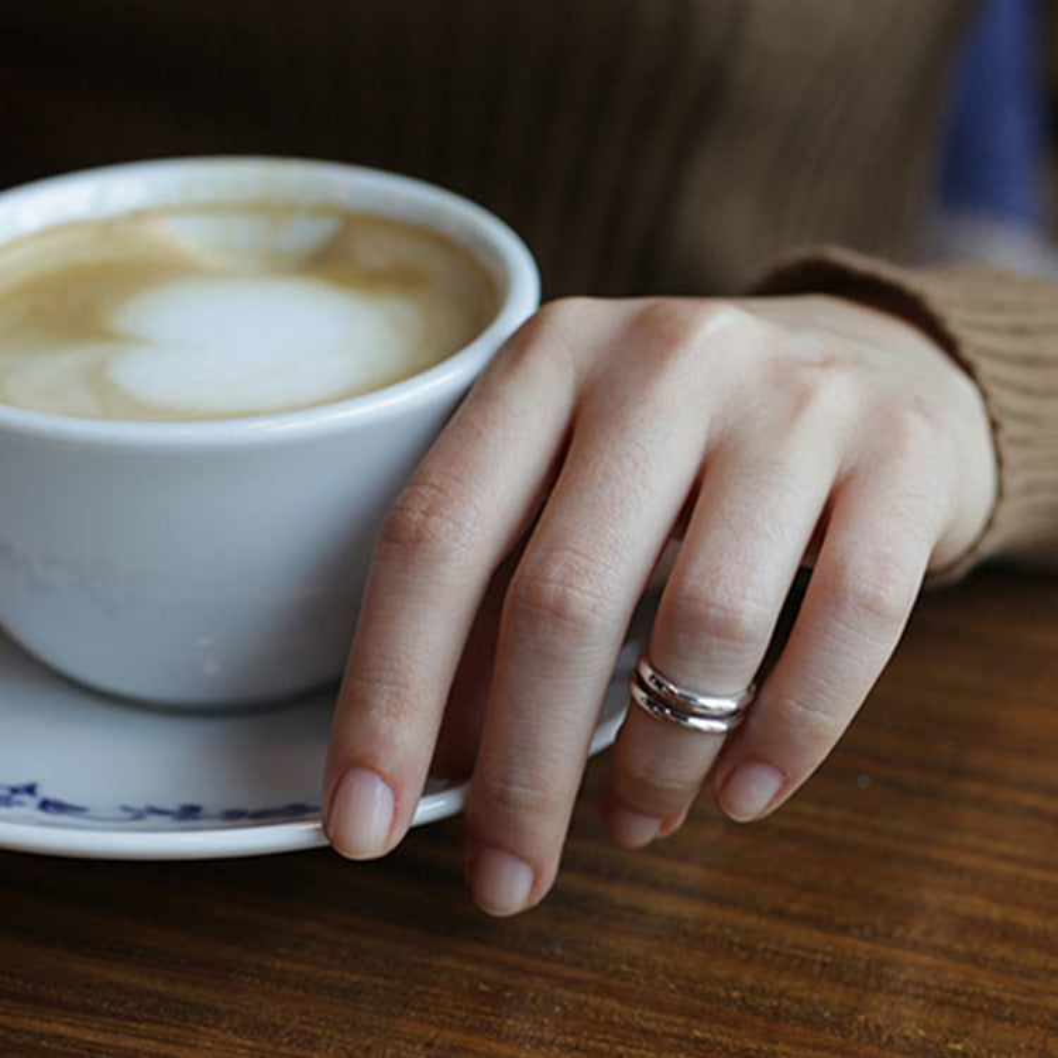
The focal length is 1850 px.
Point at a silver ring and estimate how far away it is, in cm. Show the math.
Pixel: (687, 701)
Endpoints: (628, 684), (744, 718)
Apparent size = √((744 − 628)² + (718 − 684)²) = 121 px
Real size ≈ 1.9 cm
Distance = focal length × real size ÷ apparent size = 1850 × 1.9 ÷ 121 = 29.0 cm
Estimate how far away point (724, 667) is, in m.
0.29
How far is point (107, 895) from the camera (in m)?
0.30
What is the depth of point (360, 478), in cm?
30.5
